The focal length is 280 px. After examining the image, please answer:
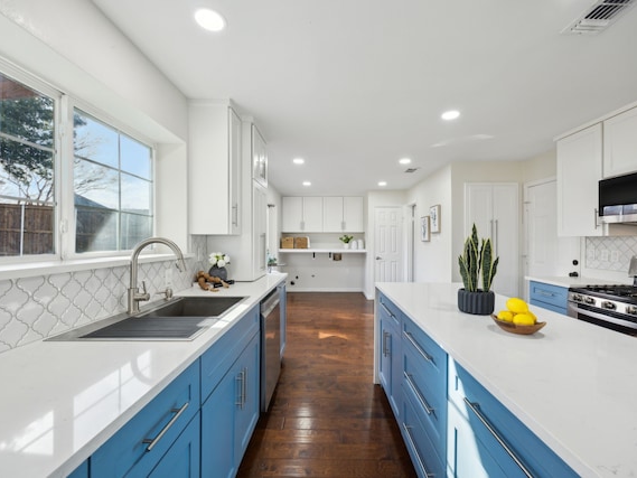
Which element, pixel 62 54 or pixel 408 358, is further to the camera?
pixel 408 358

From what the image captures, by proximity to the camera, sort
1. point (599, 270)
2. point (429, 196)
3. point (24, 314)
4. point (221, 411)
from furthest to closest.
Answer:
1. point (429, 196)
2. point (599, 270)
3. point (221, 411)
4. point (24, 314)

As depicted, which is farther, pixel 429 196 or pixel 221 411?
pixel 429 196

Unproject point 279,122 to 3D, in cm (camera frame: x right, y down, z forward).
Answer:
(-35, -107, 262)

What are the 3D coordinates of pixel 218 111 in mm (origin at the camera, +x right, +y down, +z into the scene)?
(-766, -991, 2234)

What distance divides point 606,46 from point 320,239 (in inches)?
223

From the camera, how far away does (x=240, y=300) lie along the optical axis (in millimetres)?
1817

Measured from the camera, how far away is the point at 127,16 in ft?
4.66

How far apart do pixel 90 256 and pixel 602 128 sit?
4.00 metres

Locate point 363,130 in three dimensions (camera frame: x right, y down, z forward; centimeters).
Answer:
(45, -108, 280)

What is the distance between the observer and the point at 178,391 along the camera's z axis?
3.05 feet

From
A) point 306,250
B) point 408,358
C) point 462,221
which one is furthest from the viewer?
point 306,250

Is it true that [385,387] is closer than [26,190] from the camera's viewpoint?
No

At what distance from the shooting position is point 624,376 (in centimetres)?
75

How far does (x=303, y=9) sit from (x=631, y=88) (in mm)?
2423

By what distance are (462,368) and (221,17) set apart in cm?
186

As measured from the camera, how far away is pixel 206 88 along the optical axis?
207 cm

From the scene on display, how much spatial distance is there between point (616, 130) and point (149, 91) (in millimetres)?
3603

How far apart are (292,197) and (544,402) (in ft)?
20.4

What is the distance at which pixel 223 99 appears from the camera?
221 centimetres

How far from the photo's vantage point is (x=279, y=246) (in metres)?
6.41

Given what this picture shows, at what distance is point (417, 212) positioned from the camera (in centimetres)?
535

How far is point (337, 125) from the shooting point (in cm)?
269
